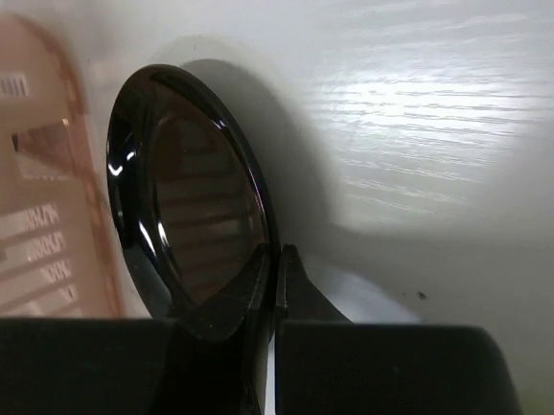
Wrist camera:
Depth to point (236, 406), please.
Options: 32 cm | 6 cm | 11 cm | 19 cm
6 cm
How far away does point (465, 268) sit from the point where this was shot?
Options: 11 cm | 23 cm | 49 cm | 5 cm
11 cm
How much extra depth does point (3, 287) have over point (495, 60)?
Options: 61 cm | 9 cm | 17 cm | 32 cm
17 cm
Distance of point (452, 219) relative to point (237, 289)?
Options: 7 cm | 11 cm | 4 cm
7 cm
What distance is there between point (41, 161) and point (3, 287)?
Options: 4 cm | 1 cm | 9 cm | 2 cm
9 cm
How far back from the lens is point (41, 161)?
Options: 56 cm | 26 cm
26 cm
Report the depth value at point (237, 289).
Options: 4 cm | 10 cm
10 cm
